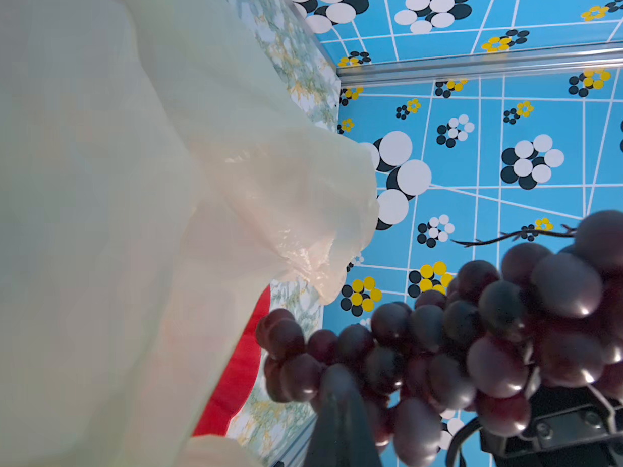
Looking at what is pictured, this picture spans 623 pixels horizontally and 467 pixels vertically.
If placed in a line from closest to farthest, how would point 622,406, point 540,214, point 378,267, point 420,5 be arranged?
point 622,406 → point 420,5 → point 540,214 → point 378,267

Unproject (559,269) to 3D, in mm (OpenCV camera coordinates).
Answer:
(74, 10, 95)

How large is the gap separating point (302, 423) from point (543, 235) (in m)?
0.595

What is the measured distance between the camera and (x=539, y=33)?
0.578 metres

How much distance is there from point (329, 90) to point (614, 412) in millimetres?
675

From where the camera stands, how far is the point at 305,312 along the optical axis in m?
0.681

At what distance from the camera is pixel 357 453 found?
0.071m

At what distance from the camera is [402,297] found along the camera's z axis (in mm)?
757

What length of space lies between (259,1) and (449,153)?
0.476 meters

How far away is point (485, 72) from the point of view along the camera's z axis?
2.211 feet

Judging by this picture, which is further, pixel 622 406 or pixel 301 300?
pixel 301 300

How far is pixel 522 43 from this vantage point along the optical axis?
1.999 feet

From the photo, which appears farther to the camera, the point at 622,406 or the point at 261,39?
the point at 261,39

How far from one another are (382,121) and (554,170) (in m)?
0.371

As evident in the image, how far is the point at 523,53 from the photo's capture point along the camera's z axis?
631 millimetres

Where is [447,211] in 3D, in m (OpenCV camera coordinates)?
(0.302, -0.047, 0.720)

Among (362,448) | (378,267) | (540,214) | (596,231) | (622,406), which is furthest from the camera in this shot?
(378,267)

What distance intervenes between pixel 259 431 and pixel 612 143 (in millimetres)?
793

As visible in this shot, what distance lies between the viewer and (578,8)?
50.5 centimetres

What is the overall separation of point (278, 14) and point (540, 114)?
54.2 cm

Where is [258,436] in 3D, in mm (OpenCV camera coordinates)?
(-78, 291, 550)

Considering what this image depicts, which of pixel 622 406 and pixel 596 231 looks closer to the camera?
pixel 596 231

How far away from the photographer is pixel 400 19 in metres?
0.590
